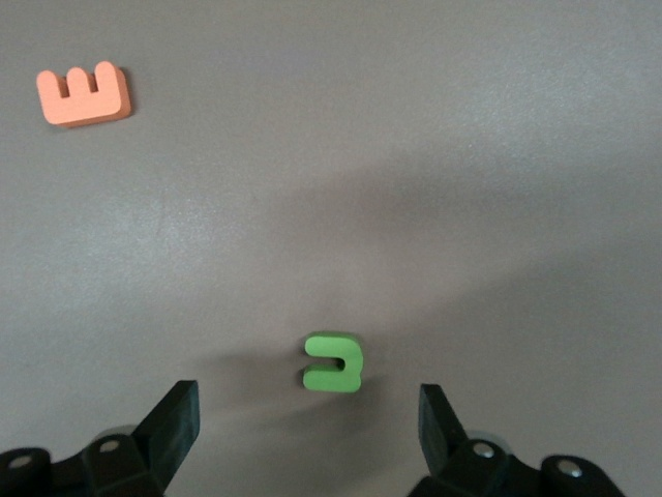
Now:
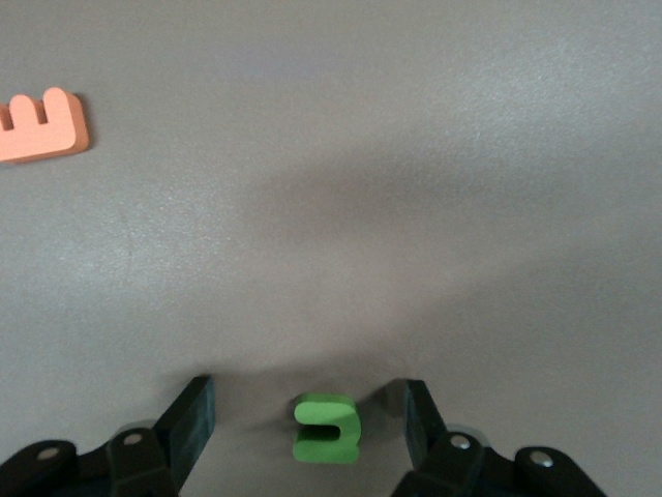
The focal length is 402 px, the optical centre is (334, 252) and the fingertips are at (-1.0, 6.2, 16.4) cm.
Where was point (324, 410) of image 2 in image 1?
[331, 344]
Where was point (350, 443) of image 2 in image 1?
[353, 373]
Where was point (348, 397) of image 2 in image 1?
[352, 336]
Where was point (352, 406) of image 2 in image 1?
[356, 343]
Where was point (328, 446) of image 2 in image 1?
[334, 376]
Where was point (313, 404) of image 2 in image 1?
[322, 339]
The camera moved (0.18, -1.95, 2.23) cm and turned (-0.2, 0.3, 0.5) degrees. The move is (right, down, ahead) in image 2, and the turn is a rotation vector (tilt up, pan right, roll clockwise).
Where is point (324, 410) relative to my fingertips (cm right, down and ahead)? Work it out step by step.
In image 1: (331, 344)
Lens distortion: small
Corrected for the turn = (331, 344) rotated by (0.2, -0.3, -0.5) degrees = (330, 343)
Shift in y = 343 − 410 = -67 px
Pixels from centre = 343 − 252 = 91 px
Depth = (focal length × move down − pixels from centre × move ahead) ÷ shift = (402 × (-1.95) − 91 × 2.23) ÷ (-67) = (-783.9 − 202.93) ÷ (-67) = -986.83 ÷ (-67) = 14.7 cm
Right of the camera = (x − centre x) × depth ÷ focal length = (324 − 334) × 14.7 ÷ 402 = -0.4 cm
Down from the camera = (y − centre y) × depth ÷ focal length = (410 − 252) × 14.7 ÷ 402 = 5.8 cm
Offset = (right, down, depth) − fingertips = (-0.4, 5.8, 14.7) − (-1.0, 6.2, 16.4) = (0.6, -0.4, -1.7) cm
Between the fingers? yes
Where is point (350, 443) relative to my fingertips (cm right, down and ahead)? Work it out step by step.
In image 1: (353, 373)
Lens distortion: small
Corrected for the turn = (353, 373) rotated by (0.2, -0.3, -0.5) degrees = (352, 371)
Shift in y = 371 − 443 = -72 px
Pixels from centre = 371 − 252 = 119 px
Depth = (focal length × move down − pixels from centre × move ahead) ÷ shift = (402 × (-1.95) − 119 × 2.23) ÷ (-72) = (-783.9 − 265.37) ÷ (-72) = -1049.27 ÷ (-72) = 14.6 cm
Right of the camera = (x − centre x) × depth ÷ focal length = (350 − 334) × 14.6 ÷ 402 = 0.6 cm
Down from the camera = (y − centre y) × depth ÷ focal length = (443 − 252) × 14.6 ÷ 402 = 6.9 cm
Offset = (right, down, depth) − fingertips = (0.6, 6.9, 14.6) − (-1.0, 6.2, 16.4) = (1.6, 0.7, -1.8) cm
Between the fingers? yes
